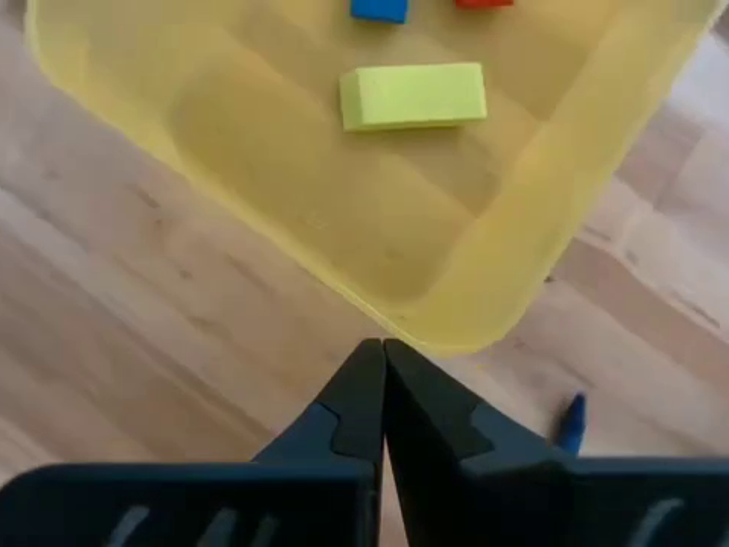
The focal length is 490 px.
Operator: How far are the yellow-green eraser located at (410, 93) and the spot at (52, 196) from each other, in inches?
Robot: 5.1 inches
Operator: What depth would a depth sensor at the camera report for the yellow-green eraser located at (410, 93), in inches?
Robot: 6.9 inches
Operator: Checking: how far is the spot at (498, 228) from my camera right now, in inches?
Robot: 7.1 inches
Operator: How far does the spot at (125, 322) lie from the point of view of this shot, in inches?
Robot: 6.4 inches
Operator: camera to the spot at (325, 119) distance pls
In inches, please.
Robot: 7.0 inches
